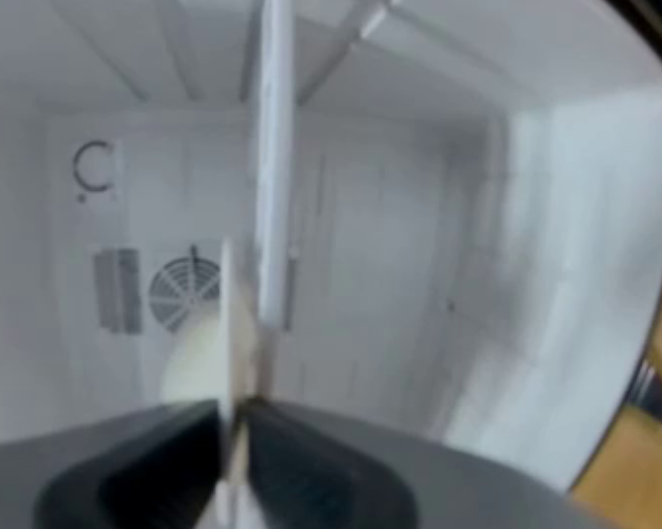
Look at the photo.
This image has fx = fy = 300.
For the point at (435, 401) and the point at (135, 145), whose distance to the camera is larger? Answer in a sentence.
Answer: In this photo, of the point at (435, 401) and the point at (135, 145), the more distant one is the point at (435, 401).
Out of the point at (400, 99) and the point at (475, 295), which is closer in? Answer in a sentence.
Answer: Between the point at (475, 295) and the point at (400, 99), the nearer to the camera turns out to be the point at (400, 99).
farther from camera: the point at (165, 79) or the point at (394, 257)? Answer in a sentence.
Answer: Between the point at (165, 79) and the point at (394, 257), the one lying at greater depth is the point at (394, 257).
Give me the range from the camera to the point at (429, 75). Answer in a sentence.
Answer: In camera coordinates, the point at (429, 75) has a depth of 16.0 cm.
